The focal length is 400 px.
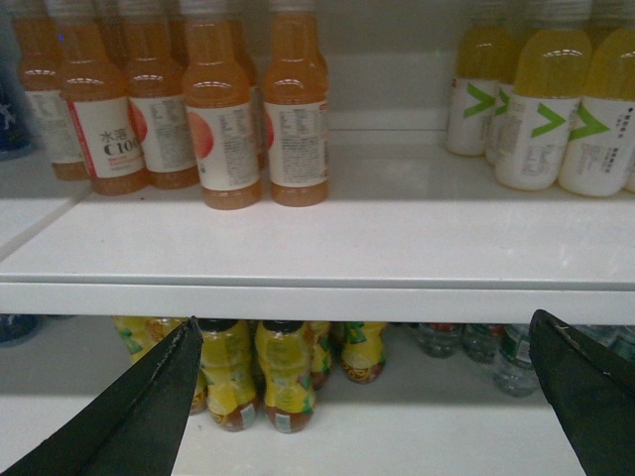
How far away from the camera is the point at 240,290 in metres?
0.309

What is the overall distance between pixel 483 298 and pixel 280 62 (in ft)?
0.875

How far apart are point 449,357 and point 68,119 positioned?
60.3cm

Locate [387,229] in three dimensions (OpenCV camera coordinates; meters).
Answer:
(0.058, -0.018, 0.374)

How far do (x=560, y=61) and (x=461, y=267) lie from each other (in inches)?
9.03

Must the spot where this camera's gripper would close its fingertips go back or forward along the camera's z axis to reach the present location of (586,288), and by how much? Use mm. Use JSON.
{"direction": "forward", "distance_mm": 202}

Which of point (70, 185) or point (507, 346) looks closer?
point (70, 185)

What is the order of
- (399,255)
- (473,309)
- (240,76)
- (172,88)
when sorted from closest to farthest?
(473,309), (399,255), (240,76), (172,88)

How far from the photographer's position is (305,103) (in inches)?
14.29

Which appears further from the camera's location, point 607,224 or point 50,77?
point 50,77

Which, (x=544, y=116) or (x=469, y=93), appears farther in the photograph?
(x=469, y=93)

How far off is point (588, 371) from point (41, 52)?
1.800ft

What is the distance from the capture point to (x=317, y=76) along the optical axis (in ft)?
1.200

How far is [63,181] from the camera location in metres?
0.476

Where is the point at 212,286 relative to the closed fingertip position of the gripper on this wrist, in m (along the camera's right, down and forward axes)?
(-0.097, 0.007, 0.212)

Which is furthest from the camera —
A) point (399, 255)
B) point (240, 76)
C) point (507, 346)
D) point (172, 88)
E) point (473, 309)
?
point (507, 346)

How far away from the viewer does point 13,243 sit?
354 millimetres

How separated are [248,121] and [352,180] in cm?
14.8

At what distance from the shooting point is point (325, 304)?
0.311 meters

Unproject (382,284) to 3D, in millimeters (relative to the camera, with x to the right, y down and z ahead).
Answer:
(44, 28, 308)

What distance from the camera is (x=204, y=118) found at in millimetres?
364

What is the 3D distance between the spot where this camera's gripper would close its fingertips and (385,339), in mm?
577

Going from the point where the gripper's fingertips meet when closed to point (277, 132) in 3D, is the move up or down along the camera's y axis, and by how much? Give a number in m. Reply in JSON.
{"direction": "up", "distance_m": 0.133}

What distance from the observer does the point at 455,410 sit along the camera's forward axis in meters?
0.542

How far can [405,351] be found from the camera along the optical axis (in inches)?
24.96

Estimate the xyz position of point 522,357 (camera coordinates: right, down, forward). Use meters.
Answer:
(0.256, 0.142, 0.517)
